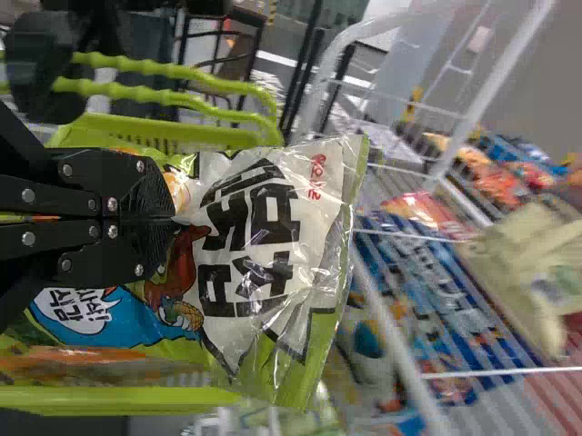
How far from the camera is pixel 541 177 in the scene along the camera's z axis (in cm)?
130.9

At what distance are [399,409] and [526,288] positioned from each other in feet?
0.698

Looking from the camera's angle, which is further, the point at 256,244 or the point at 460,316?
the point at 460,316

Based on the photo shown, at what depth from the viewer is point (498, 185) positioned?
110.4 cm

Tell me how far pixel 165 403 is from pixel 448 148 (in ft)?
1.684

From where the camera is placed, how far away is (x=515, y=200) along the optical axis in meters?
1.054

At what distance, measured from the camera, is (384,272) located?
1.582ft

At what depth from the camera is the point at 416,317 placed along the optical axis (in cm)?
42.7

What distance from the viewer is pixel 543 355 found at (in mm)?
306

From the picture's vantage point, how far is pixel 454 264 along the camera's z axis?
43.3cm

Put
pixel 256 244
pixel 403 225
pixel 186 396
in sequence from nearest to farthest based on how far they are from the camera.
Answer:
pixel 256 244
pixel 186 396
pixel 403 225

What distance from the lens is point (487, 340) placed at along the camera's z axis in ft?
1.236

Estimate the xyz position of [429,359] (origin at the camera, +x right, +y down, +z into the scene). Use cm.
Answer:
(15.0, 16.1, 39.8)

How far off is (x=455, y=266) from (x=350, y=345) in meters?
0.171

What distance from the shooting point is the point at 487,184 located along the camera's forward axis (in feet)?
3.619

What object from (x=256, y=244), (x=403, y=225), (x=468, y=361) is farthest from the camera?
(x=403, y=225)

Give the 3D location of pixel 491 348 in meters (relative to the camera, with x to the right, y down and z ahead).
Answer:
(0.205, 0.139, 0.371)

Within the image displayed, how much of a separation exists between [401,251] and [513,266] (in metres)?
0.156

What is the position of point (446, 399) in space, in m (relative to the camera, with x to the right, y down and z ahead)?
(0.164, 0.199, 0.383)

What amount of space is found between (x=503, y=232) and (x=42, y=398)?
433mm

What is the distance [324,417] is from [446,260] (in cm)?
46.5

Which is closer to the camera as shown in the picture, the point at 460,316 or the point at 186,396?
the point at 186,396

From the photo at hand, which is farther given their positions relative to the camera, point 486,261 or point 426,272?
point 426,272
